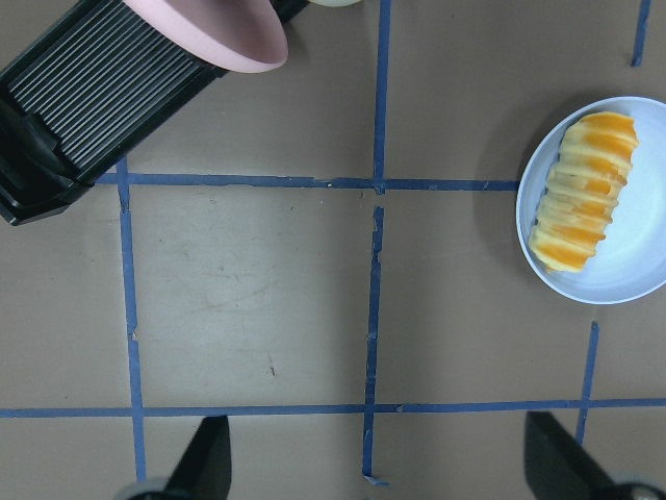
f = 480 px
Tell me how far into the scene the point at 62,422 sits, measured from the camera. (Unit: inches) 19.6 in
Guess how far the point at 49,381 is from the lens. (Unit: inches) 19.2 in
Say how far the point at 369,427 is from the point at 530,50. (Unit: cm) 41.4 cm
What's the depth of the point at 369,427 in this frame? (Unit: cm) 52.5 cm
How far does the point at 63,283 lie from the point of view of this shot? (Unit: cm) 46.7 cm
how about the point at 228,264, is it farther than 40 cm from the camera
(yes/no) yes
